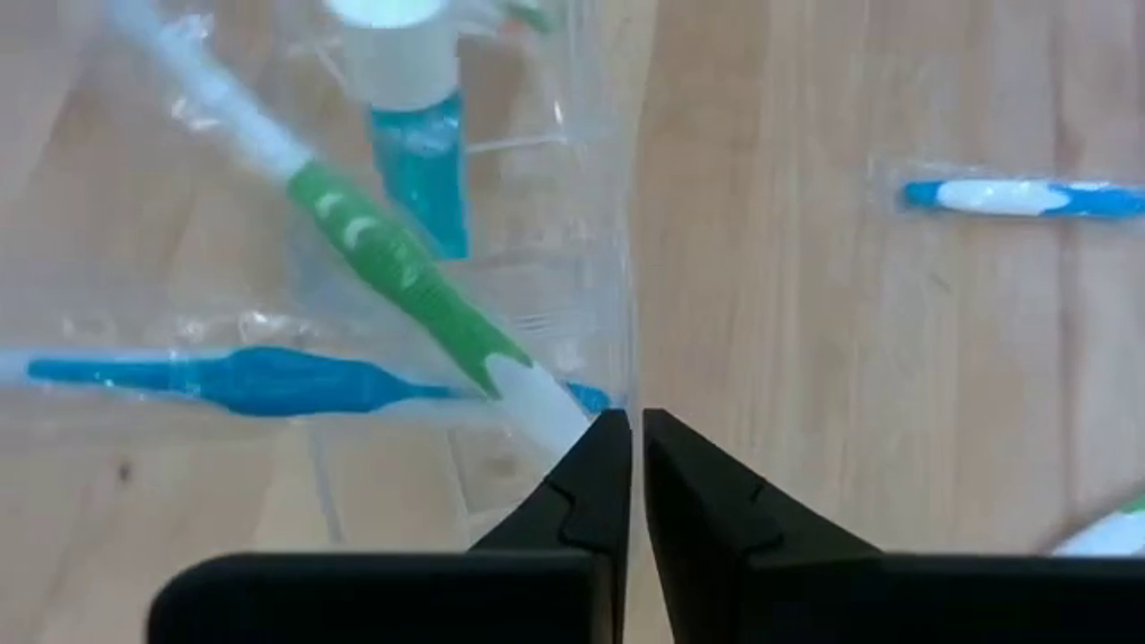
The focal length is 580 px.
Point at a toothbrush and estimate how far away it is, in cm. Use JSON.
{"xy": [367, 235], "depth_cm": 19.1}
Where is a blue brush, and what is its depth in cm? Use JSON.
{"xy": [263, 381], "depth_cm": 17.9}
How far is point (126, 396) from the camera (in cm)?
17.1
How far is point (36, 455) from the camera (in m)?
0.16
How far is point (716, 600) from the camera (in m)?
0.06
